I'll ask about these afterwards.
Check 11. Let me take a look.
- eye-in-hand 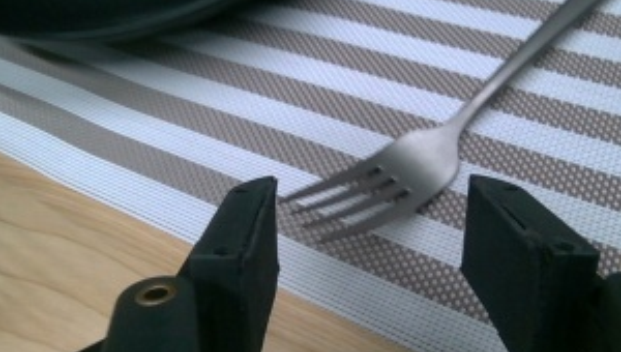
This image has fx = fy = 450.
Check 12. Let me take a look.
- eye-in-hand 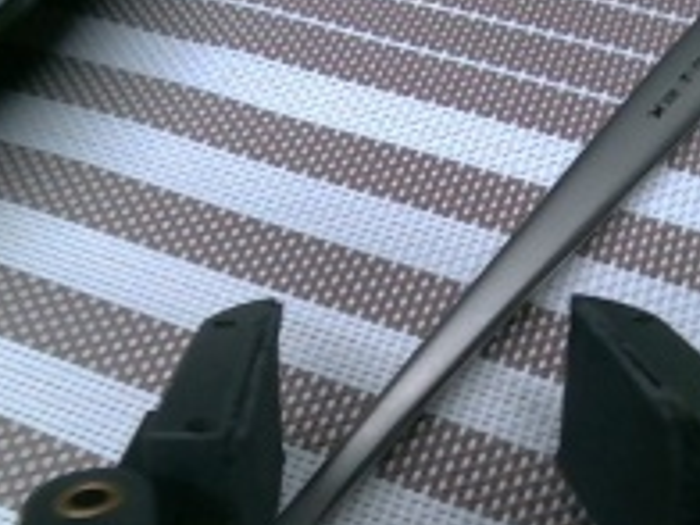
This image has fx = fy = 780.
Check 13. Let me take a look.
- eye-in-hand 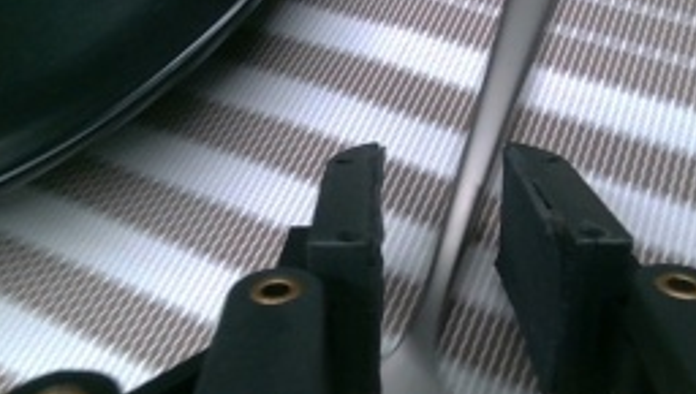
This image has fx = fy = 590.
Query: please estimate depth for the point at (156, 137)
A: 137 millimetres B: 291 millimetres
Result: A
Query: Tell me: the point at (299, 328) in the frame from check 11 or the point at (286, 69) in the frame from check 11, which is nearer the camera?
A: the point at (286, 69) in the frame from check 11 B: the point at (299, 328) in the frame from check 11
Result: B
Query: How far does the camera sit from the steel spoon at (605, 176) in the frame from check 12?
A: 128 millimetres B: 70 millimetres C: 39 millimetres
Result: A
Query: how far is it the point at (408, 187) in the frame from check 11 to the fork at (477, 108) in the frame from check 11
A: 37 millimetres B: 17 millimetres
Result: A
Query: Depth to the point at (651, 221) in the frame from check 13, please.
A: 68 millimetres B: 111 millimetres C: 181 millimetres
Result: B
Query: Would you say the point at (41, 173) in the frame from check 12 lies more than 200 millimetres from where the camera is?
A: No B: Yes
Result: A
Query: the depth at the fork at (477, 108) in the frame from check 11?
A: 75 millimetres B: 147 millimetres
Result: B
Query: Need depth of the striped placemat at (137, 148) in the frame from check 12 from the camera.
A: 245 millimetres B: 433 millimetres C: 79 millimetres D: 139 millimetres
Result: D
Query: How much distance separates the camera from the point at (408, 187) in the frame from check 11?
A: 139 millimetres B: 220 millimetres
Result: A
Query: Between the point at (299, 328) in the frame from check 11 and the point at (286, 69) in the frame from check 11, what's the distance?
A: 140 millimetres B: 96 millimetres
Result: B
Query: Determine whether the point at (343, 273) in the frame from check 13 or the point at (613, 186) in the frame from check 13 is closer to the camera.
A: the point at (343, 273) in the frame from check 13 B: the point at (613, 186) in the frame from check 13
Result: A
